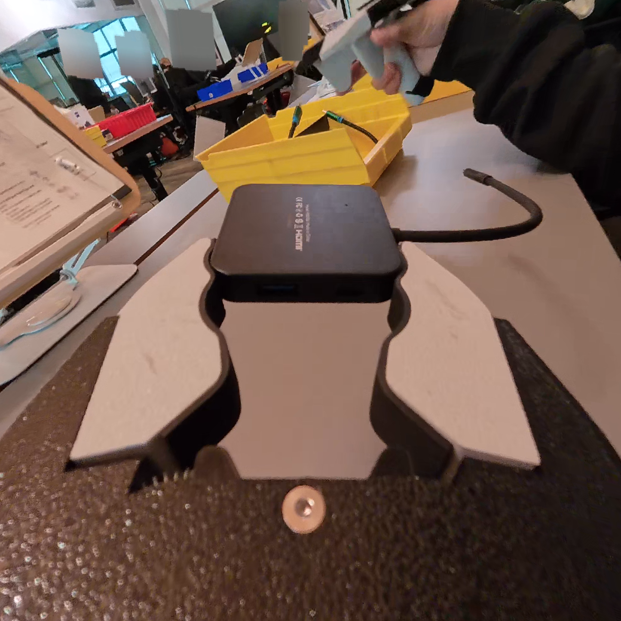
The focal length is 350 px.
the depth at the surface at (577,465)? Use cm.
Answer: 6.2
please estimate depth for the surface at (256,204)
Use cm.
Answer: 12.9
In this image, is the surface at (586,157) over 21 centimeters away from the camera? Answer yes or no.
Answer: Yes.
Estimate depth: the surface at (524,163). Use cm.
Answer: 40.8
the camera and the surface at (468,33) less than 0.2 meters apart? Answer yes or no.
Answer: No.
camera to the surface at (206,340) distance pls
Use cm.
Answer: 8.2
